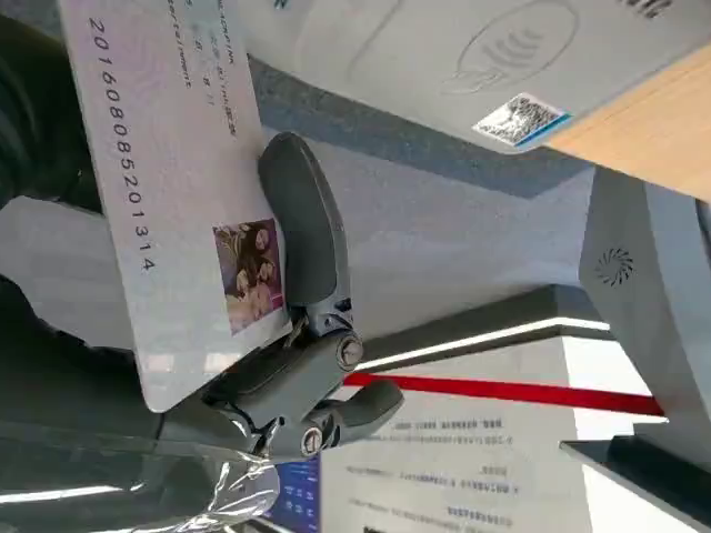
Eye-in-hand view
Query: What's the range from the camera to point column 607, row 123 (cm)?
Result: The camera is 22.1 centimeters from point column 607, row 123.
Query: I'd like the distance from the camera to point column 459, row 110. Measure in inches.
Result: That's 6.5 inches.
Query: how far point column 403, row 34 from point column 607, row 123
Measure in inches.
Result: approx 5.1 inches
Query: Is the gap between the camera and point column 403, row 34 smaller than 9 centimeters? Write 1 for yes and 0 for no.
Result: 0
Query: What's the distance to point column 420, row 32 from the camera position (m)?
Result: Estimated at 0.137 meters.
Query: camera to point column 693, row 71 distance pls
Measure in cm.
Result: Maybe 19.3 centimeters.
